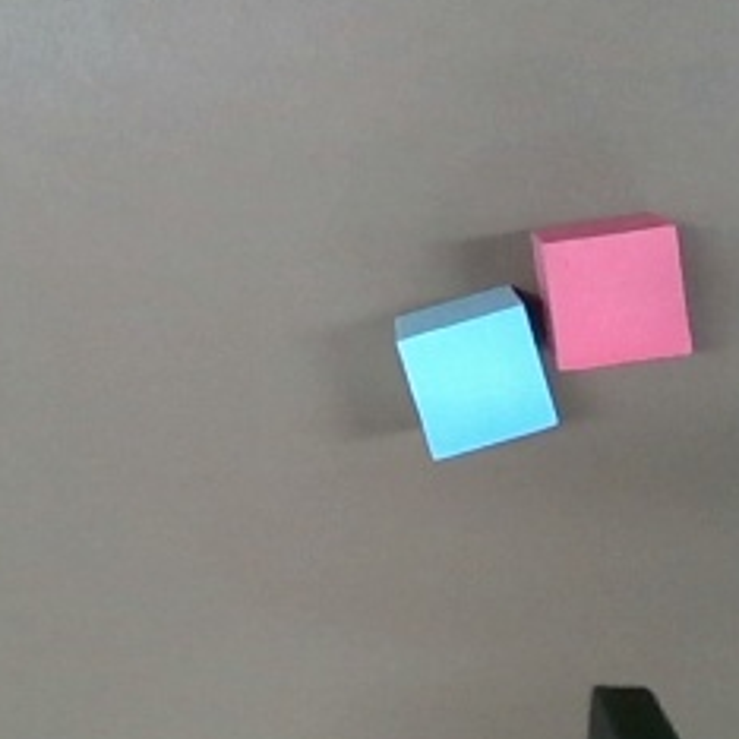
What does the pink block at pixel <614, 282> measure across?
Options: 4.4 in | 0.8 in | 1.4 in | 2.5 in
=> 2.5 in
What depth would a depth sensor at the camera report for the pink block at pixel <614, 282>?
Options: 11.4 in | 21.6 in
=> 21.6 in
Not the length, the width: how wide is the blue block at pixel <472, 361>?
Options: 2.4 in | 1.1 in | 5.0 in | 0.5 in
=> 2.4 in
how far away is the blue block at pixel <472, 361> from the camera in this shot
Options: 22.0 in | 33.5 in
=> 22.0 in
